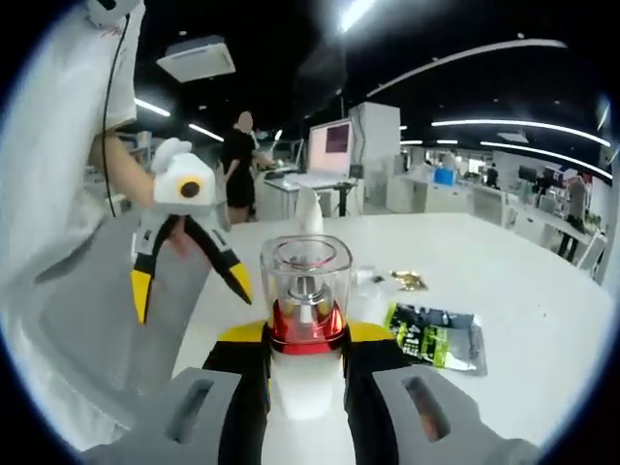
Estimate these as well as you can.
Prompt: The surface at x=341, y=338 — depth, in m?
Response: 0.092 m

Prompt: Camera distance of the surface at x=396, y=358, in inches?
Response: 2.6 in

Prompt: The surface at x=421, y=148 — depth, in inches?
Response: 189.6 in

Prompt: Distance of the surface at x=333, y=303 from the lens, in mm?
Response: 89 mm

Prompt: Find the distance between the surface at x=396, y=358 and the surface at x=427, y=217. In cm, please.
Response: 89.2 cm

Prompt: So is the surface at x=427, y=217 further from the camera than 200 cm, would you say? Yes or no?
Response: no

